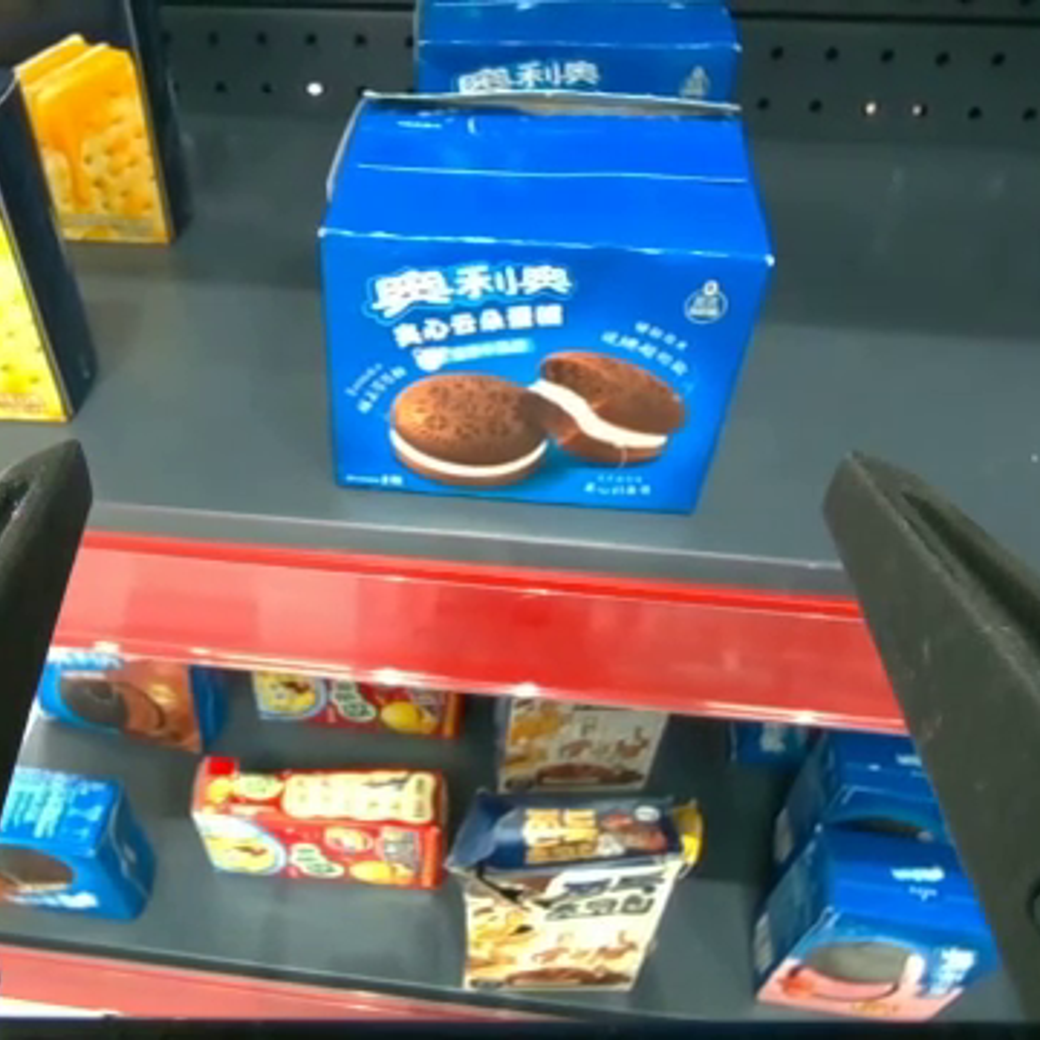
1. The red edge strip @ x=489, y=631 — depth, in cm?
26.7cm
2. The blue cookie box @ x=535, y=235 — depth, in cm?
21.5cm
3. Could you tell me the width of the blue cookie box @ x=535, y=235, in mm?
102mm
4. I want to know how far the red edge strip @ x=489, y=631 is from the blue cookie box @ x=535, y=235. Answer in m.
0.109m
